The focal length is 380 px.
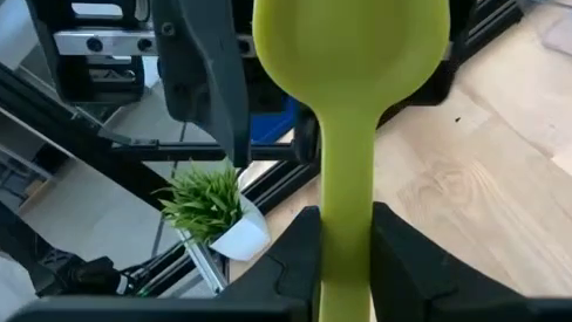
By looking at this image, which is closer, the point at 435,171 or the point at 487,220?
the point at 487,220

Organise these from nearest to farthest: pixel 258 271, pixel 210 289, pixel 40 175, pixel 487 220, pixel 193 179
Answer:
pixel 258 271, pixel 487 220, pixel 193 179, pixel 210 289, pixel 40 175

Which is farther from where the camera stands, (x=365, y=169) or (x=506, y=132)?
(x=506, y=132)

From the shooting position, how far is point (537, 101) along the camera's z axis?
387 mm

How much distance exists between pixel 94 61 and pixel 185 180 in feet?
1.180

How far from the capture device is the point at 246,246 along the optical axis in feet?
1.775

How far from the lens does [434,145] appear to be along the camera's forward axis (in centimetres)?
45.2

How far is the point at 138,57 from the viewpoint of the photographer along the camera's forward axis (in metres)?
0.172

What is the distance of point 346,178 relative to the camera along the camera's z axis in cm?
9.1

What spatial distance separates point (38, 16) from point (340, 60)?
13.0 cm

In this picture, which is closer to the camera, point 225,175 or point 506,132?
point 506,132

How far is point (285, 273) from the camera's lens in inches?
2.59

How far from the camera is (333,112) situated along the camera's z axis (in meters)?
0.088

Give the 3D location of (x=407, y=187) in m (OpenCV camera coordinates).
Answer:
(0.143, 0.032, 0.440)

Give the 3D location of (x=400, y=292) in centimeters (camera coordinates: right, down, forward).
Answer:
(2.2, 2.5, 7.2)

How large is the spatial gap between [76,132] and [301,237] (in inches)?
19.43

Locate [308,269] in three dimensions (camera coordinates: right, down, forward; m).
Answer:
(0.004, 0.019, 0.067)

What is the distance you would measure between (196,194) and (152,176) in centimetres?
8.1

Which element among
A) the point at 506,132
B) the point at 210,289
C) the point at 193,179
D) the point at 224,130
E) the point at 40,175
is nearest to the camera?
the point at 224,130

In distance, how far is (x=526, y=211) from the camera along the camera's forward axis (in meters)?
0.327

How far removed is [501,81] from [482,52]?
7.5 centimetres

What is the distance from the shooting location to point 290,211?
0.567m

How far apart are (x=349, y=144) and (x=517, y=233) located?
306mm
